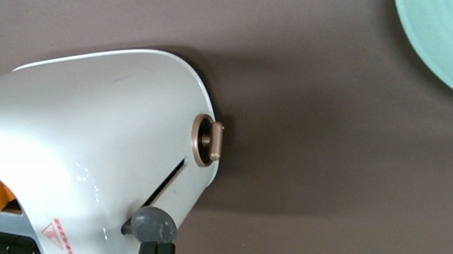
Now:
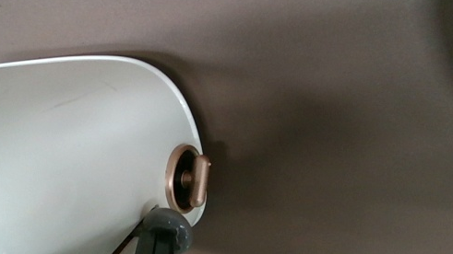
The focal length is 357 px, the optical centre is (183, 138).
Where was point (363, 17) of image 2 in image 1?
[333, 13]
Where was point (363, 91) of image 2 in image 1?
[336, 67]
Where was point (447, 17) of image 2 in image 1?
[389, 11]
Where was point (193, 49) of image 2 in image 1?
[206, 42]
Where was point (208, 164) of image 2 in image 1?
[221, 128]
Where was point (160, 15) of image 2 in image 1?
[180, 16]
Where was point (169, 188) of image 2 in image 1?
[194, 147]
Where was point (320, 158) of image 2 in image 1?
[307, 121]
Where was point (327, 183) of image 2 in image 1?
[313, 140]
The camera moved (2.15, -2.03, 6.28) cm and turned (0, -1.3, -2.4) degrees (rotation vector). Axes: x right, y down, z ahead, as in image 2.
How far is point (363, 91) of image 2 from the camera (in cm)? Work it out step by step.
Same point in image 1: (336, 67)
Lens distortion: small
Without the rotation = (336, 67) rotated by (0, 1.3, 2.4) degrees = (349, 73)
Shift in y = 73 - 91 = -18 px
Pixels from centre = 73 - 138 = -65 px
Depth = (focal length · move down - pixels from centre · move ahead) / shift = (357 · (-2.03) - (-65) · 6.28) / (-18) = (-724.71 - (-408.2)) / (-18) = -316.51 / (-18) = 17.6 cm
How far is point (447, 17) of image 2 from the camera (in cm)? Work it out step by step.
Same point in image 1: (389, 11)
Lens distortion: small
Without the rotation = (389, 11) rotated by (0, 1.3, 2.4) degrees = (405, 18)
Shift in x = 405 - 447 = -42 px
Pixels from centre = 405 - 183 = 222 px
Depth = (focal length · move right - pixels from centre · move ahead) / shift = (357 · 2.15 - 222 · 6.28) / (-42) = (767.55 - 1394.16) / (-42) = -626.61 / (-42) = 14.9 cm
